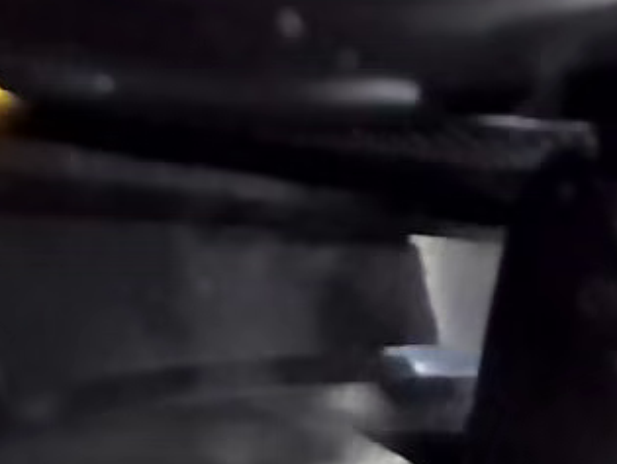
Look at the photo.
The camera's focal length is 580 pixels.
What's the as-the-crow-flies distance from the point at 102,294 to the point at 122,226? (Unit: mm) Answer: about 12 millimetres
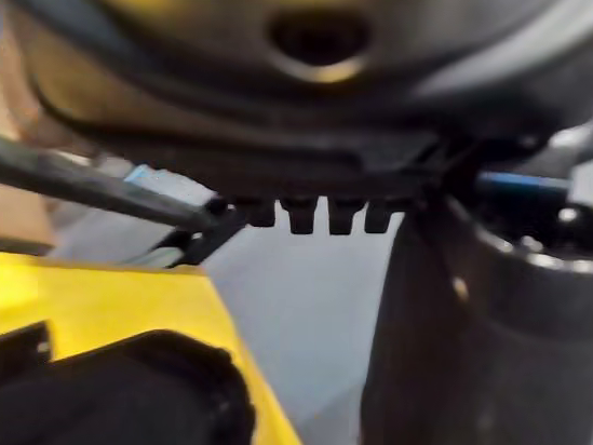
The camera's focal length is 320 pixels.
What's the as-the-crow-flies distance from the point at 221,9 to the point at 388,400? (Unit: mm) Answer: about 88 millimetres
